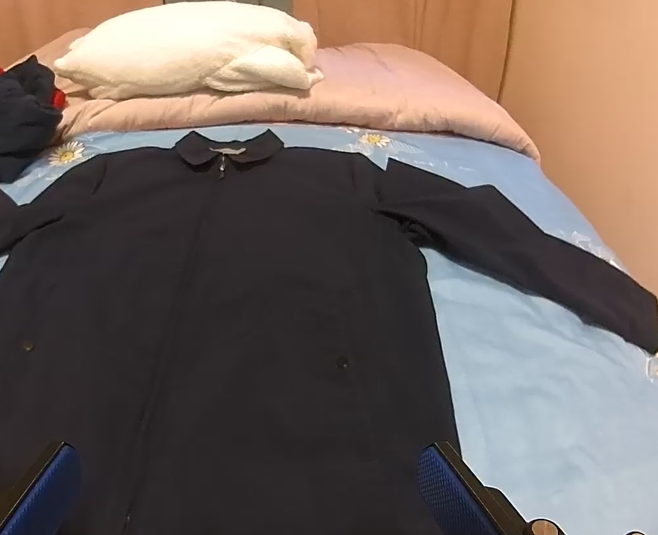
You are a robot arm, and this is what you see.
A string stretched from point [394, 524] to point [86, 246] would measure 397 millimetres.
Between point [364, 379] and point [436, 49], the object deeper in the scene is point [436, 49].
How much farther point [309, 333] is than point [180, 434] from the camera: 79 millimetres.
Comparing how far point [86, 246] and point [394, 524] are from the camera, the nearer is point [394, 524].
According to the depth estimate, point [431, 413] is 266 millimetres from the camera.
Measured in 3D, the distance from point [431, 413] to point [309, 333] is 115 millimetres.
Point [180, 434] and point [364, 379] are 138 millimetres apart.
